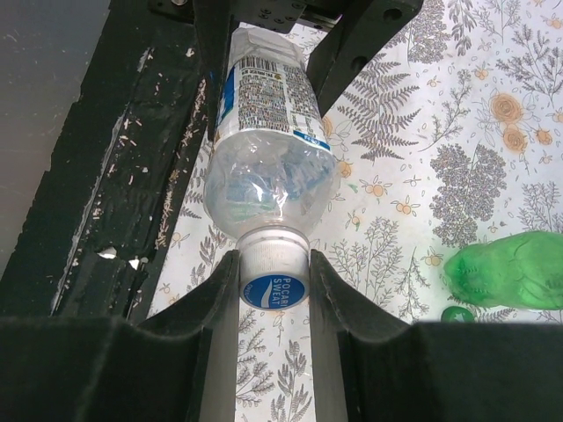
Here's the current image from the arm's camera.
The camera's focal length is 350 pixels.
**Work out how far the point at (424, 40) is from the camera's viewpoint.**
42.6 cm

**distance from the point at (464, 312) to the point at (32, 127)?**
48.0 cm

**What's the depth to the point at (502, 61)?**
42.9 cm

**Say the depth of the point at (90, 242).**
33.8 cm

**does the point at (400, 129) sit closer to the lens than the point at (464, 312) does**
no

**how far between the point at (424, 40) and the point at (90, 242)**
44.9 cm

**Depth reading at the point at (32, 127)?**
35.8 cm

